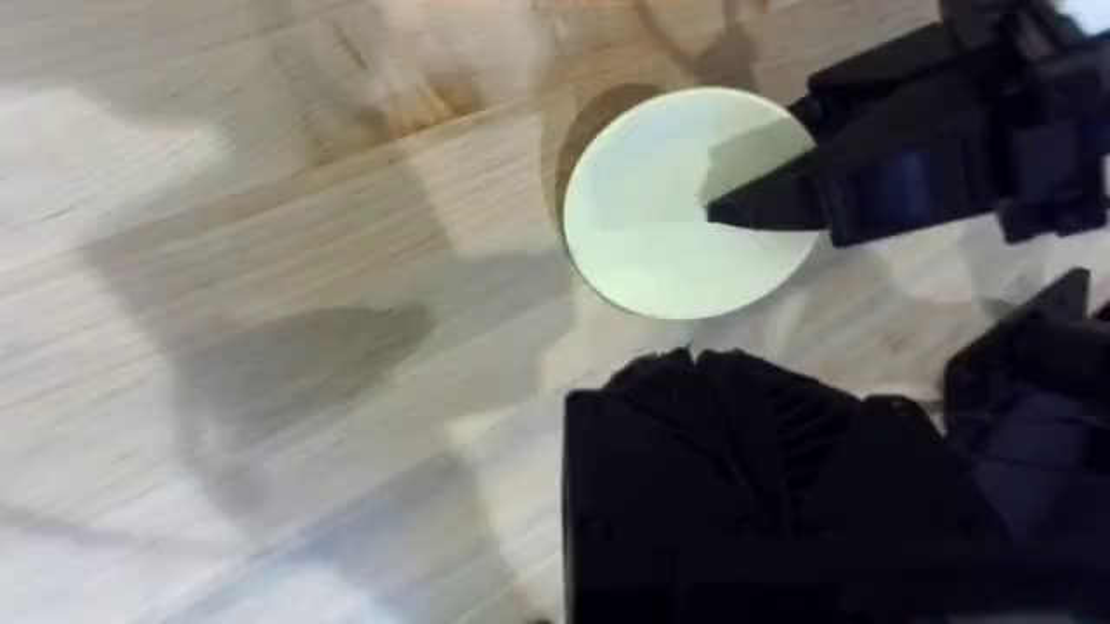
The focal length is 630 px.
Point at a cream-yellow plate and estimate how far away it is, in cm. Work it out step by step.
Position in the image: (680, 267)
Edge pixels: (683, 91), (695, 318)
Size in pixels = sqrt((695 - 683)^2 + (318 - 91)^2) = 227 px
Real size: about 11.1 cm
Distance = focal length * real size / size in pixels = 630 * 11.1 / 227 = 30.8 cm
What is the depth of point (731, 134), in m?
0.281
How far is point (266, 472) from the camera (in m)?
0.257
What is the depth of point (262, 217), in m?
0.230
